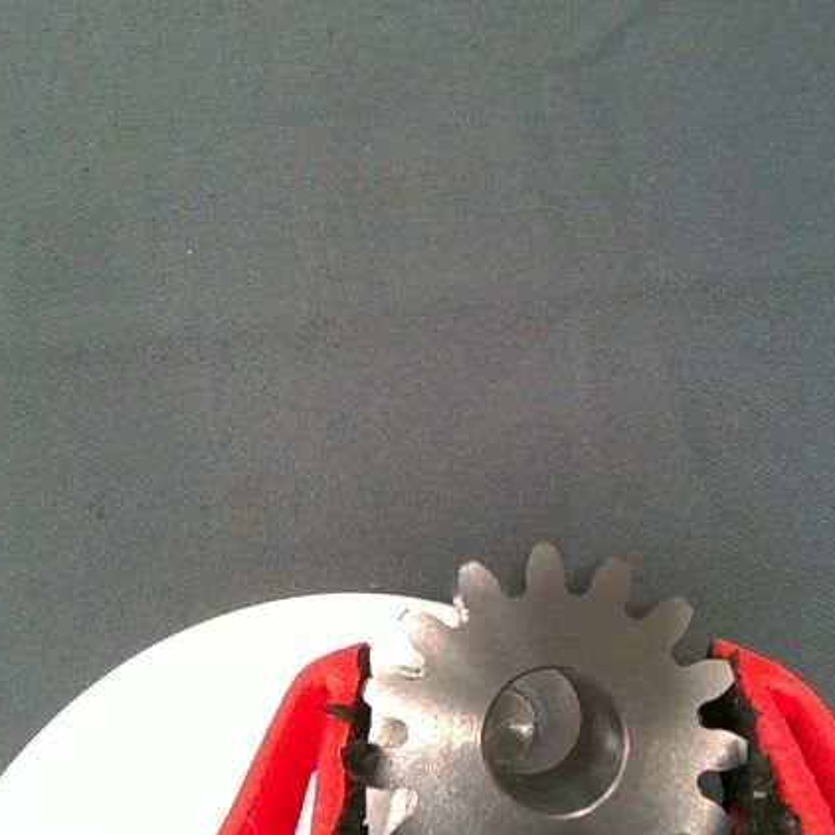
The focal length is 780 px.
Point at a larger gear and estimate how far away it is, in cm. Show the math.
Pixel: (503, 806)
Opposite edges: (381, 755), (741, 739)
Apparent size = √((741 - 381)² + (755 - 739)²) = 360 px
Physical size ≈ 3.8 cm
Distance = focal length × physical size / apparent size = 780 × 3.8 / 360 = 8.2 cm
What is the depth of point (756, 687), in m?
0.08
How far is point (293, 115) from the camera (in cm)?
15.9
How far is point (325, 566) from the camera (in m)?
0.14
